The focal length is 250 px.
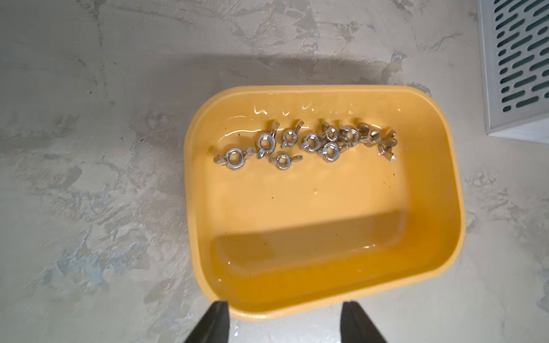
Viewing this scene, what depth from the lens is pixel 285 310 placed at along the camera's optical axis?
0.18 meters

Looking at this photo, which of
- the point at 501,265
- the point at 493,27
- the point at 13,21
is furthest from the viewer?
the point at 493,27

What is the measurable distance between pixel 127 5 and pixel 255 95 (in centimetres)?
15.9

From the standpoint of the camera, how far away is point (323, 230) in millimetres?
256

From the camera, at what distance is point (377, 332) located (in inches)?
2.99

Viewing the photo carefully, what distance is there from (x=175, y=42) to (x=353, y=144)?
0.20 m

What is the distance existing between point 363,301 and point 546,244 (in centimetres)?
29.4

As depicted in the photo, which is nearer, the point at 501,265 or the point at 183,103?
the point at 183,103

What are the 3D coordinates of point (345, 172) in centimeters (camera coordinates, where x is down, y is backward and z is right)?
(0.2, -26.9, 7.8)

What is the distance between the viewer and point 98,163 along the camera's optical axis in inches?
8.97

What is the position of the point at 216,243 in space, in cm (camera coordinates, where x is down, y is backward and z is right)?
(6.3, -23.3, -5.4)

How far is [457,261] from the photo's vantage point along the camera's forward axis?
28.9 centimetres

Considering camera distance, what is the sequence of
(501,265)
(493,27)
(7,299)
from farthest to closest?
(493,27) > (501,265) > (7,299)

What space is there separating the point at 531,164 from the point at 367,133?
275 mm

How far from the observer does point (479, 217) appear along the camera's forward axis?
11.96 inches

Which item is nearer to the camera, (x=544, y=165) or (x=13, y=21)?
(x=13, y=21)

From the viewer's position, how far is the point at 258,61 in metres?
0.27

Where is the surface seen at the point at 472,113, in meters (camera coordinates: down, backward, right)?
(-0.074, -0.322, 0.270)

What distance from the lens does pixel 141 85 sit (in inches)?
9.51

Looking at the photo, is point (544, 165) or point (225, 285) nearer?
point (225, 285)

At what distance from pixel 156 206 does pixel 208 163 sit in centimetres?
5.8

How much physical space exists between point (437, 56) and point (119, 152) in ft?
1.28

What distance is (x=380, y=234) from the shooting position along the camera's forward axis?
269 millimetres
